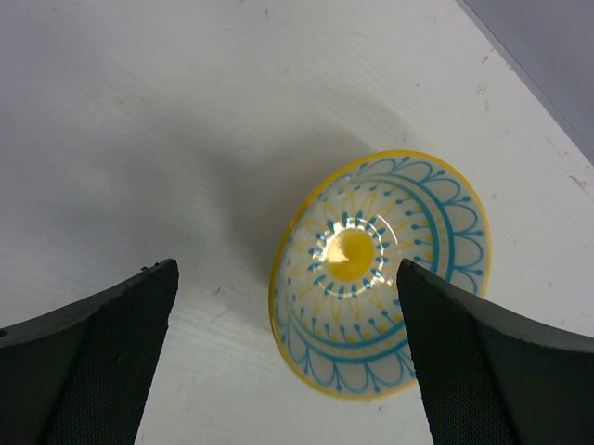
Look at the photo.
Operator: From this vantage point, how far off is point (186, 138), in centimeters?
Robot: 17.4 cm
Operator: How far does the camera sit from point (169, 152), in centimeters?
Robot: 17.3 cm
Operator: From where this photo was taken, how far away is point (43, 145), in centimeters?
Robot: 15.5 cm
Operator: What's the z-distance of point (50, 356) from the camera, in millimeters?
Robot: 77 mm
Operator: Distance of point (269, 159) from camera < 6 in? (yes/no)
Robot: no
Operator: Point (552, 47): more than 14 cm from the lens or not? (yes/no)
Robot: yes
